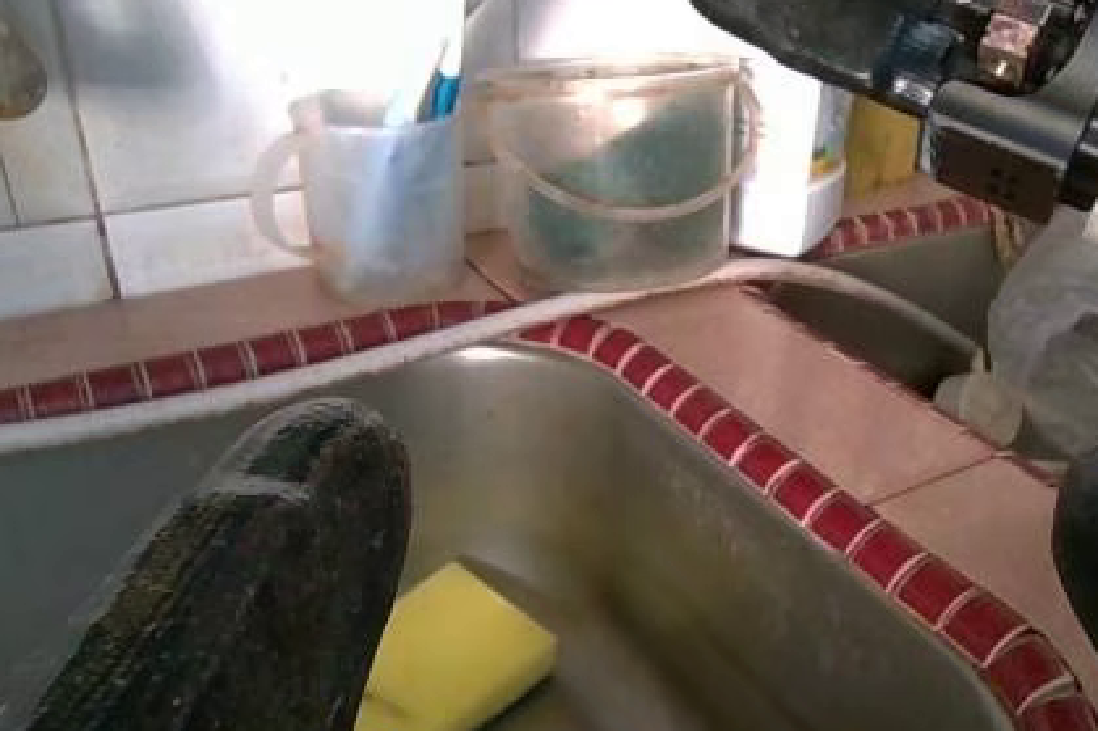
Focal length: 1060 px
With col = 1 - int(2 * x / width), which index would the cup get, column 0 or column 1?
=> column 1
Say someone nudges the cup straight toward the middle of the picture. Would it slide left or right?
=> right
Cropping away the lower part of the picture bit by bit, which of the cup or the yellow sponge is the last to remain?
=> the cup
